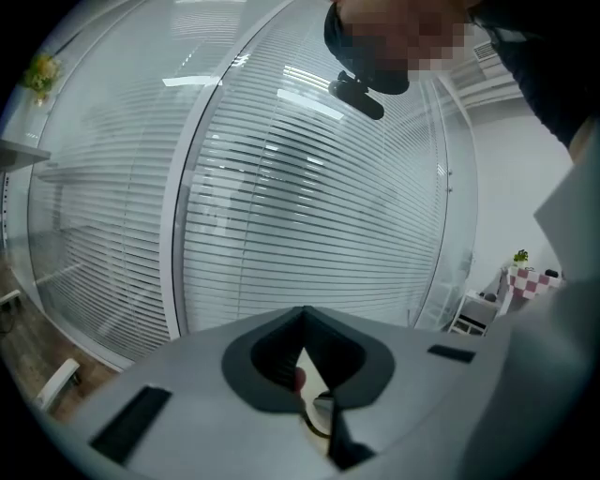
slatted blinds in frame:
Yes.
